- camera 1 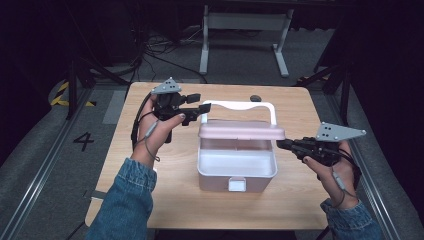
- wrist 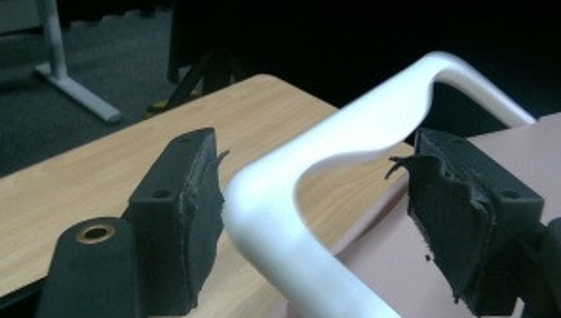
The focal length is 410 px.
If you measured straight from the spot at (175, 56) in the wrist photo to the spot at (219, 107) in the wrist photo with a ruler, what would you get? Roughly 0.977 metres.
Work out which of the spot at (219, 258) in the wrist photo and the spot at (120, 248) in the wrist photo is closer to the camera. The spot at (120, 248) in the wrist photo.
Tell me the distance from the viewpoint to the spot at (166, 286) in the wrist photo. Roughly 0.080 metres.
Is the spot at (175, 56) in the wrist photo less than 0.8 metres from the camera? Nope.
